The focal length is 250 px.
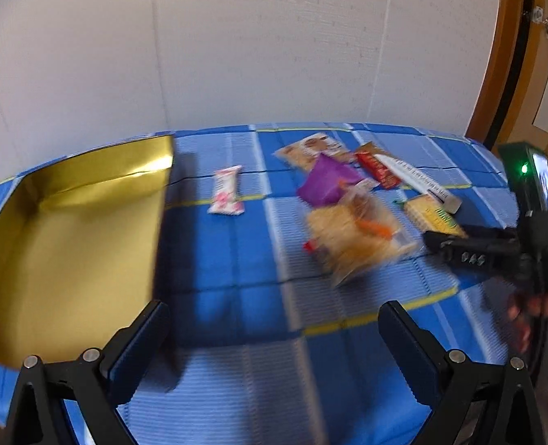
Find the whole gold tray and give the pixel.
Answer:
(51,236)

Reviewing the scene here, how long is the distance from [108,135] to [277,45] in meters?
0.346

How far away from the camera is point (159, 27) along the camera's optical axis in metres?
0.272

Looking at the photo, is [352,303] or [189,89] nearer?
[352,303]

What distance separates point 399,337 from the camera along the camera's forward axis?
8.1 centimetres

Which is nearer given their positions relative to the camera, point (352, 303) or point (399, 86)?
point (352, 303)

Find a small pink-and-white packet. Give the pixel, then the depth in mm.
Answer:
(227, 196), 257 mm

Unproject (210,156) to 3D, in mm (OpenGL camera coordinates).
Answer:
(-87, 91, -330)

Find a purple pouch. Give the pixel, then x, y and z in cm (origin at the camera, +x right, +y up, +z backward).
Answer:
(326, 187), at (5.1, 3.4, -23.9)

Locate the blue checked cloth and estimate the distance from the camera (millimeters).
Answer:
(234, 269), 211 millimeters

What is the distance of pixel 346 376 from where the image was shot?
149 millimetres

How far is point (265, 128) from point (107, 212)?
0.886 ft

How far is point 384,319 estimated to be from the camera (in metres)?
0.096

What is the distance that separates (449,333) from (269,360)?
15.9cm

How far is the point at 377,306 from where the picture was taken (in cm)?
18.8

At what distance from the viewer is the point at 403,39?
34.1 centimetres

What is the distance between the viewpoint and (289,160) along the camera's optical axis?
1.016ft

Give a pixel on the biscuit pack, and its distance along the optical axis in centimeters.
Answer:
[434,218], 24.2 centimeters

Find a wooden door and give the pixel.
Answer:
[536,77]

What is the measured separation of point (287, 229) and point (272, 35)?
0.322m

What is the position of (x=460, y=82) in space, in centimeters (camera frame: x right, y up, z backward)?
(45.7, 34.7, -41.3)

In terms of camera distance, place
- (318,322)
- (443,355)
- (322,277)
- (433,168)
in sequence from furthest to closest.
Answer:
(433,168)
(322,277)
(318,322)
(443,355)

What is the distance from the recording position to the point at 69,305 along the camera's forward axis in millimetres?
171
